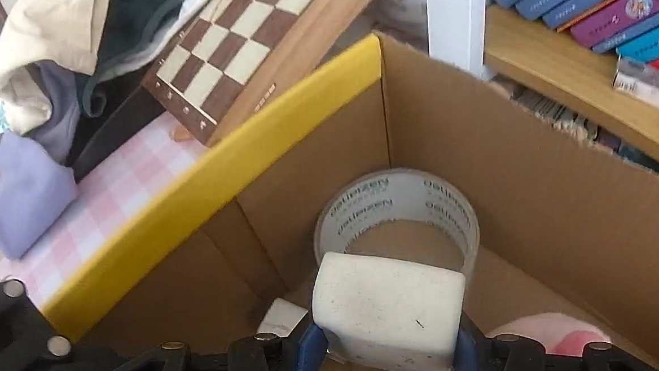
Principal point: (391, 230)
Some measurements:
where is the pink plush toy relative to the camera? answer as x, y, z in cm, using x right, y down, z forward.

(6.2, 4.0, 13.1)

